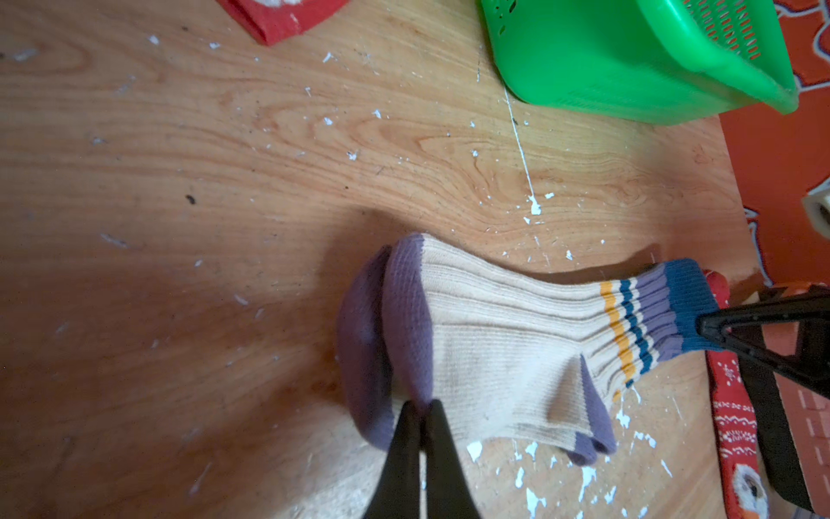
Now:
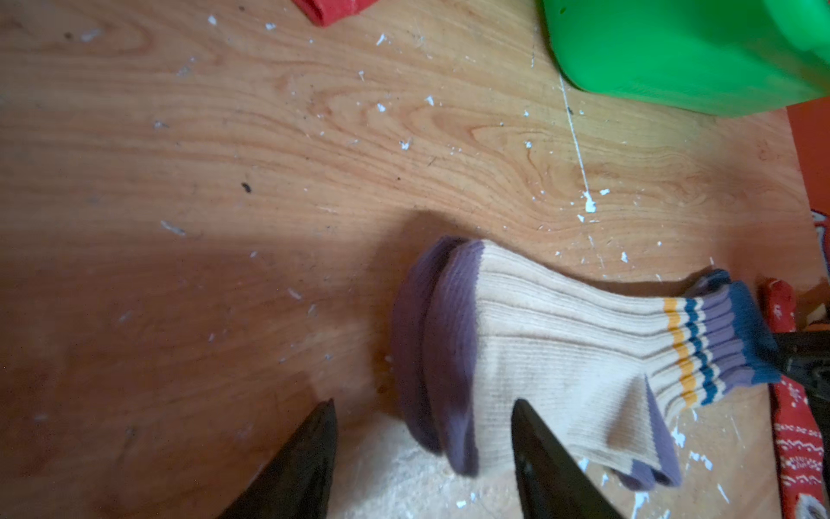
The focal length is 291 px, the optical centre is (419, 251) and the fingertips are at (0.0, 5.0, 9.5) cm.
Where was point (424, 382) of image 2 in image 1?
[372, 373]
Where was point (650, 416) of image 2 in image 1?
[584, 390]
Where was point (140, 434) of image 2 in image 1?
[79, 442]
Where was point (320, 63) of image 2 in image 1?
[266, 80]
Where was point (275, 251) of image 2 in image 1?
[221, 259]
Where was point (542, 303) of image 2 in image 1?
[484, 293]
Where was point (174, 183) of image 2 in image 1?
[114, 196]
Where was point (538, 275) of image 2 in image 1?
[479, 268]
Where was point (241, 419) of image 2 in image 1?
[186, 422]
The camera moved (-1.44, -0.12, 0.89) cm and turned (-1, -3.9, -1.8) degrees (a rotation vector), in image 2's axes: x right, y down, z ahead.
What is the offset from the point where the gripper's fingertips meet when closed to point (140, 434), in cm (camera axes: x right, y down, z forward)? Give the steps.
Same point in image 1: (79, 442)
Lens distortion: small
Without the rotation = (79, 442) rotated by (1, 3.9, 1.8) degrees = (120, 412)
Parallax in y = 412 - 434 = -22 px
Pixels from centre = 412 - 251 = 161 px
Depth = (focal length * move down - pixels from centre * move ahead) / parallax = (291 * (-0.12) - 161 * 0.89) / (-22) = (-34.92 - 143.29) / (-22) = -178.21 / (-22) = 8.1 cm
Right of the camera ≈ -7.8 cm
Down from the camera ≈ 4.8 cm
From the fingertips = (right, down, depth) - fingertips = (-7.8, 4.8, 8.1) - (0.0, 5.0, 9.5) = (-7.8, -0.2, -1.4) cm
Would closing now pinch that exact spot? no
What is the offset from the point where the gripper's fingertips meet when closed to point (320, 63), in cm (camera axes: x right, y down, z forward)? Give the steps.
Same point in image 1: (266, 80)
Lens distortion: small
Without the rotation = (266, 80) rotated by (1, 3.9, 1.8) degrees = (294, 74)
Parallax in x = 294 - 320 = -26 px
Pixels from centre = 294 - 419 = -125 px
Depth = (focal length * move right - pixels from centre * move ahead) / parallax = (291 * (-1.44) - (-125) * 0.89) / (-26) = (-419.04 - (-111.25)) / (-26) = -307.79 / (-26) = 11.8 cm
Right of the camera ≈ -4.0 cm
Down from the camera ≈ -7.1 cm
From the fingertips = (right, down, depth) - fingertips = (-4.0, -7.1, 11.8) - (0.0, 5.0, 9.5) = (-4.0, -12.1, 2.3) cm
Would closing now pinch that exact spot? no
